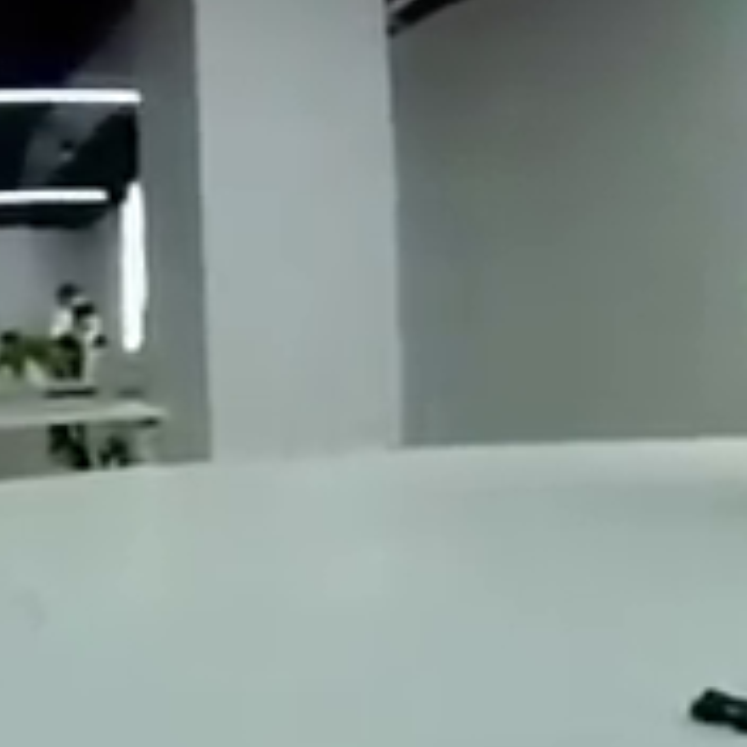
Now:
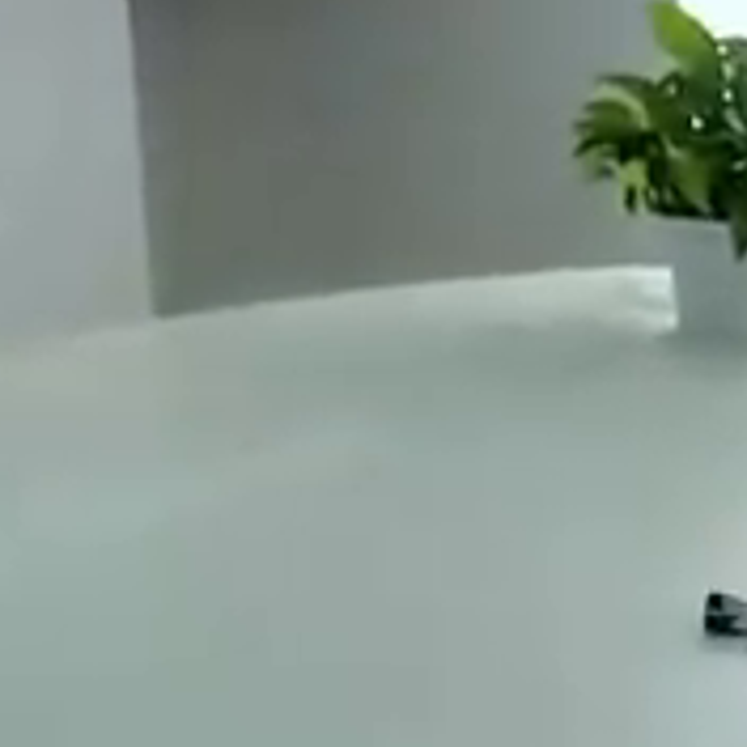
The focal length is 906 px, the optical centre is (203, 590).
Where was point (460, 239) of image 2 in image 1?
[694, 400]
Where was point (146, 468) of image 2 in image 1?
[301, 564]
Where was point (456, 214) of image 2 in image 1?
[692, 374]
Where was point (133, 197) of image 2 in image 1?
[389, 333]
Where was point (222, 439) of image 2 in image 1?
[375, 549]
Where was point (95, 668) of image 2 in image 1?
[192, 688]
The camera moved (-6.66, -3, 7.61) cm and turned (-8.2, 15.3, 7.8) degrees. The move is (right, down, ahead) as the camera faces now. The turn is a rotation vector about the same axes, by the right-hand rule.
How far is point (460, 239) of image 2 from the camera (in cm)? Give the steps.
Same point in image 1: (694, 400)
Lens distortion: too large to triangulate
Depth: about 230.1 cm
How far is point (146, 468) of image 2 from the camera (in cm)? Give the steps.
Same point in image 1: (301, 564)
Lens distortion: small
With the camera's turn undone = (301, 564) rotated by (8.2, -15.3, -7.8) degrees = (44, 435)
Parallax in x = 44 - 146 = -102 px
Pixels from centre = 44 - 203 = -159 px
Depth = (focal length * move right - pixels from centre * move ahead) / parallax = (906 * (-6.66) - (-159) * 7.61) / (-102) = (-6033.96 - (-1209.99)) / (-102) = -4823.97 / (-102) = 47.3 cm
